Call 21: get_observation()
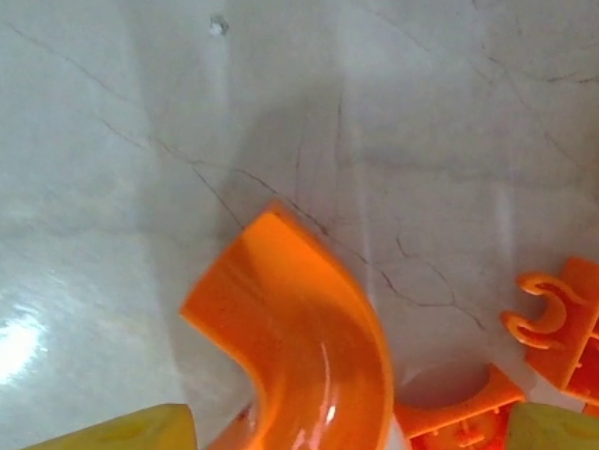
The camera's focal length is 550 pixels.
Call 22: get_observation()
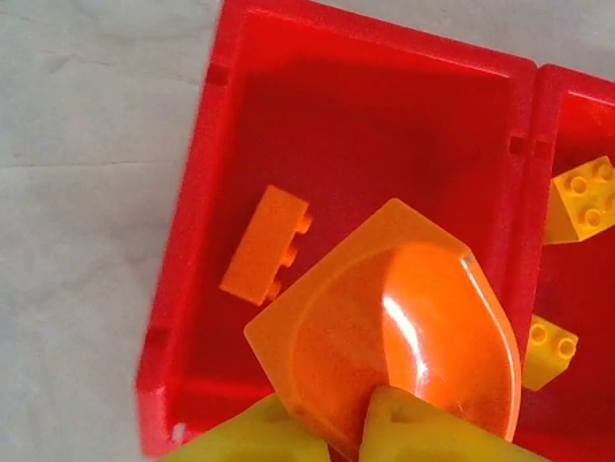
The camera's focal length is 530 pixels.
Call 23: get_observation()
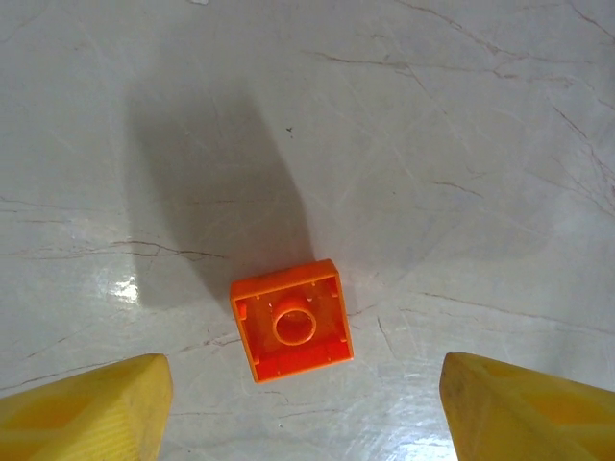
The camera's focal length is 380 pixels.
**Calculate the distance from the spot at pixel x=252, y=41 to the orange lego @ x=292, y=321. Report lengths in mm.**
79 mm.

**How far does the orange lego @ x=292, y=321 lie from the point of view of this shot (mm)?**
114 mm.

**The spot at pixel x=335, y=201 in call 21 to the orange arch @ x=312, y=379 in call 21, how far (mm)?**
43 mm.

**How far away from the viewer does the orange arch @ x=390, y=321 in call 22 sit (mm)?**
82 mm.

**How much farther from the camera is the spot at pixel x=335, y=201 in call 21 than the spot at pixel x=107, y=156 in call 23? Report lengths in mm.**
36 mm.

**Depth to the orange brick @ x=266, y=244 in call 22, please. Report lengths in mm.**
223 mm.

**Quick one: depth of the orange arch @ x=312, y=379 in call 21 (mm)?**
129 mm.

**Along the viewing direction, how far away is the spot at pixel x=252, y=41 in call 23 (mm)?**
97 mm.

